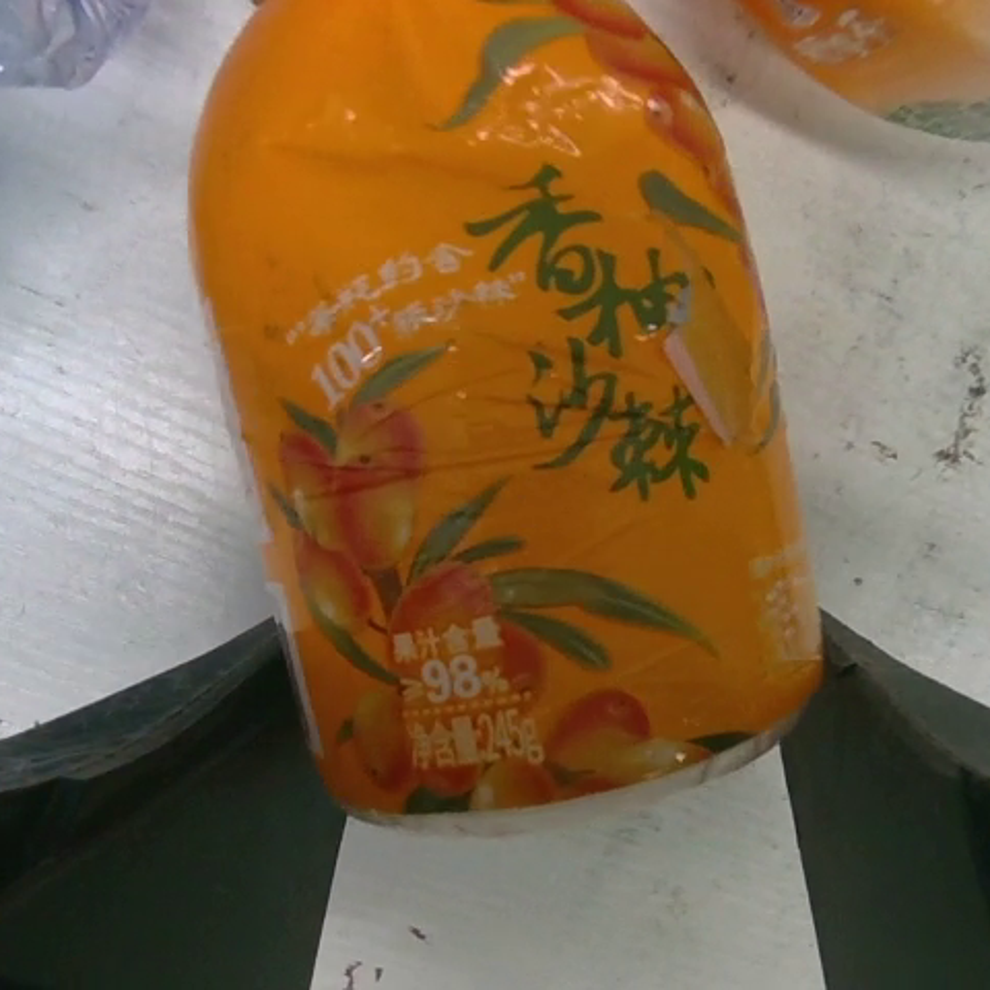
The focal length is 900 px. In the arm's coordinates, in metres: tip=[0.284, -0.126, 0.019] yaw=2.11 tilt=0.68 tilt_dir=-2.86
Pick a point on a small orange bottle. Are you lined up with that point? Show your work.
Small orange bottle: pixel (475, 256)
Where the gripper would land if it went straight down: (564, 607)
Gap right in the picture ≈ -0.017 m
Gap up in the picture ≈ 0.054 m
Picture right, in the arm's axes = (cos(yaw), sin(yaw)) = (cos(2.11), sin(2.11)) = (-0.513, 0.858)
Picture up, in the arm's axes = (-sin(yaw), cos(yaw)) = (-0.858, -0.513)
Move = gap right · picture right + gap up · picture up = -0.017 · (-0.513, 0.858) + 0.054 · (-0.858, -0.513) = (-0.038, -0.042) m
New position = tip + move = (0.284, -0.126) + (-0.038, -0.042) = (0.246, -0.168) m
Length of the move = √((-0.038)² + (-0.042)²) = 0.057 m
Lined up (within 0.02 m)? 0.057 ≥ 0.02, so no
